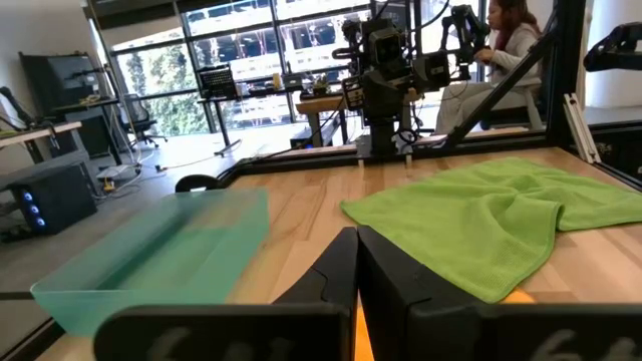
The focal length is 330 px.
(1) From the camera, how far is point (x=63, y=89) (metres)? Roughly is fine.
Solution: 3.2 m
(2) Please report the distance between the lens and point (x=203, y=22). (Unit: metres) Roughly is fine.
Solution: 3.7 m
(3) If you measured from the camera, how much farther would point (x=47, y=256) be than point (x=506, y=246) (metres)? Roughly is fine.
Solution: 1.8 m
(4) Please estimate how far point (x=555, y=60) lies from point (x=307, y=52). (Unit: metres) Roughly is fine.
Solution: 3.3 m
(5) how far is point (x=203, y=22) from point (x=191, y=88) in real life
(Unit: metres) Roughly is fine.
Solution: 0.8 m
